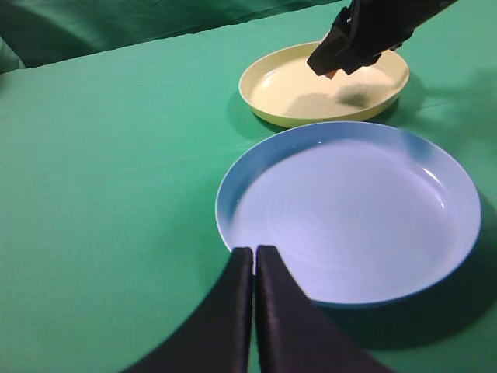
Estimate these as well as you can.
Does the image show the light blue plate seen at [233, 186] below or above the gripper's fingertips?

The light blue plate seen at [233, 186] appears above the gripper's fingertips in the image.

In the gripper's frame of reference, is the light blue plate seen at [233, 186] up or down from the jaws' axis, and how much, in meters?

It's 0.058m down.

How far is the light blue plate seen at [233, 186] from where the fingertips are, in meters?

I estimate 0.215m.

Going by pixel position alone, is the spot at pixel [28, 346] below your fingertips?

Yes.

